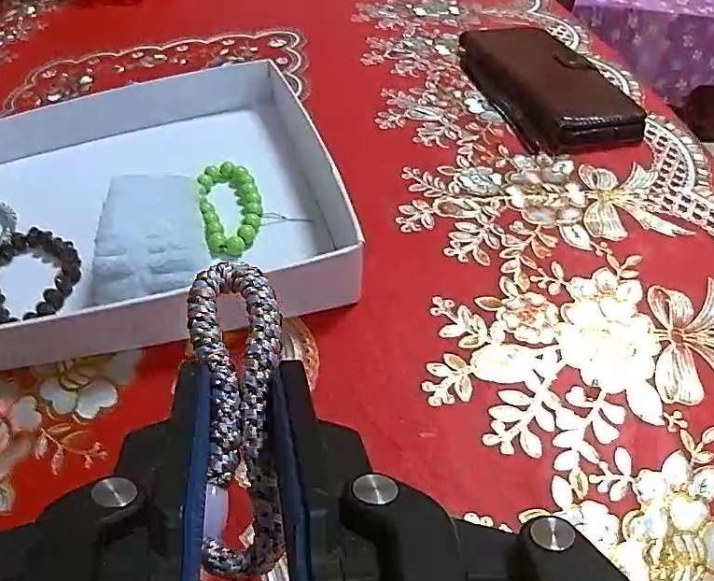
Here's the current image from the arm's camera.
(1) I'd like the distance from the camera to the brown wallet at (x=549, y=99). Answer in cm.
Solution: about 35.4 centimetres
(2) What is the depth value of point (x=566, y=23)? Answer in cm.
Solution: about 50.5 centimetres
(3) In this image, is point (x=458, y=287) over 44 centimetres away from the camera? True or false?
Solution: false
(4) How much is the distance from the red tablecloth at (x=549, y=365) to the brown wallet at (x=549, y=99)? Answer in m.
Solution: about 0.201 metres
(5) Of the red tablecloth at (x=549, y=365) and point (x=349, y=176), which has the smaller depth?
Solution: the red tablecloth at (x=549, y=365)
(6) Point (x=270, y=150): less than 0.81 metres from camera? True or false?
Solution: true
